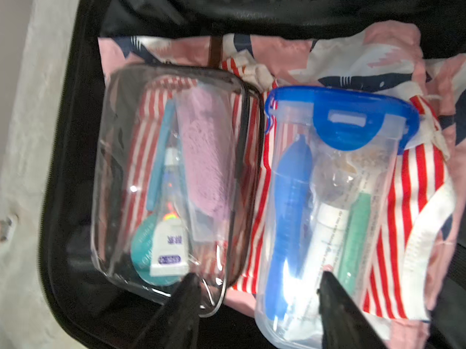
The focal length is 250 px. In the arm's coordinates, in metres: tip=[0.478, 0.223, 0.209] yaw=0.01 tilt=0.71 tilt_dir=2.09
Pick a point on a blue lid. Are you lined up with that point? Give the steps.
Blue lid: at (343, 101)
Going straight down, the gripper lands at: (298, 238)
Error right in the picture ~ 0.034 m
Error up in the picture ~ 0.081 m
Picture right, in the arm's axes = (cos(yaw), sin(yaw)) = (cos(0.01), sin(0.01)) = (1.000, 0.010)
Picture up, in the arm's axes = (-sin(yaw), cos(yaw)) = (-0.010, 1.000)
Move = error right * picture right + error up * picture up = 0.034 * (1.000, 0.010) + 0.081 * (-0.010, 1.000) = (0.033, 0.081) m
Target = tip + move = (0.478, 0.223) + (0.033, 0.081) = (0.511, 0.304) m
Distance to move = sqrt(0.033**2 + 0.081**2) = 0.087 m
Lined up (within 0.02 m)? 0.087 >= 0.02, so no
